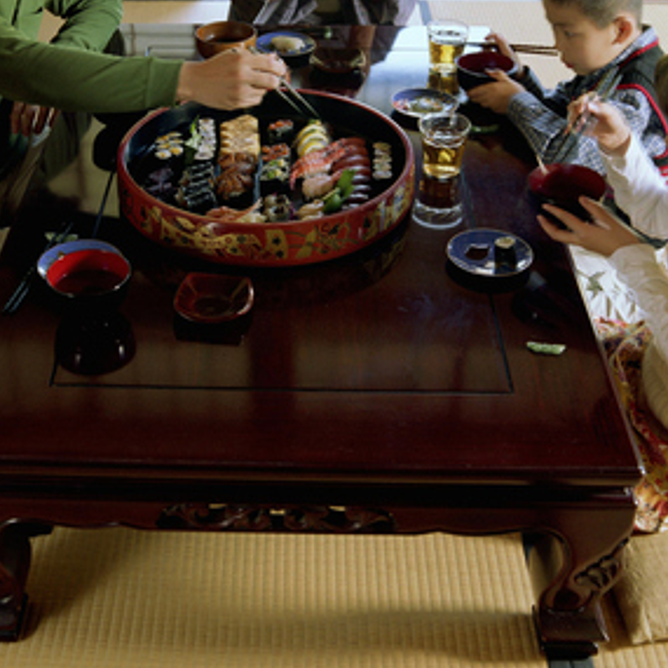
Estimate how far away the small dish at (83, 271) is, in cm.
190.5
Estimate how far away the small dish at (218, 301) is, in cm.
181.6
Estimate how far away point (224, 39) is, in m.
2.693
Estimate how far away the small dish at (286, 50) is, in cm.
281.8
